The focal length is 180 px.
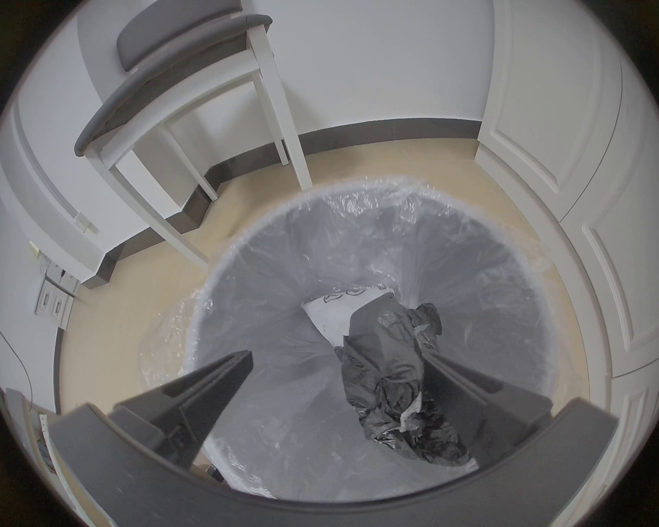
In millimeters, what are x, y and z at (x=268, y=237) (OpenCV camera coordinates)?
(-49, -21, 138)

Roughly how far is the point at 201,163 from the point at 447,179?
3.004ft

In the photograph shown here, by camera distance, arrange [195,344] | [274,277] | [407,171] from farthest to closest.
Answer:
[407,171], [274,277], [195,344]

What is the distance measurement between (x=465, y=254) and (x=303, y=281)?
0.146 meters

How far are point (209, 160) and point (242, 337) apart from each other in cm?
82.0

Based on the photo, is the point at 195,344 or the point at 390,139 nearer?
the point at 195,344

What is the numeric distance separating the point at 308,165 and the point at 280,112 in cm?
40.8

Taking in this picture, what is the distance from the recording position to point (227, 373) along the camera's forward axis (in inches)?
2.50

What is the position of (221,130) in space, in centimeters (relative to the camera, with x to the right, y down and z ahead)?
(-41.5, -51.6, 51.6)

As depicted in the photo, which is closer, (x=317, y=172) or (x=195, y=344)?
(x=195, y=344)

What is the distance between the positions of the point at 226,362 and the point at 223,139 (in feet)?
2.664

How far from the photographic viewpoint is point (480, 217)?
3.97 inches

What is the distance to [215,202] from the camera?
625mm

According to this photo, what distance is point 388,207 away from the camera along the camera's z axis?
0.427 ft

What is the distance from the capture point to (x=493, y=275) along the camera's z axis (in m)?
0.092

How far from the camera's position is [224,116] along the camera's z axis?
0.475 m

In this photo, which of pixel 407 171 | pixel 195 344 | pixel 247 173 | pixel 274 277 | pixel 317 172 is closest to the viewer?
pixel 195 344

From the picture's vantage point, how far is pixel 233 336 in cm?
12.0

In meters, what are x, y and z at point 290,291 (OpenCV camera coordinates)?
(-0.039, 0.028, 0.175)

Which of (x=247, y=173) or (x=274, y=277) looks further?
(x=247, y=173)

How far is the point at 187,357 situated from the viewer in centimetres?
8.6

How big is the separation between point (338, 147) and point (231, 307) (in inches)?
29.44

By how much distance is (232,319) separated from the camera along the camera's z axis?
4.83 inches
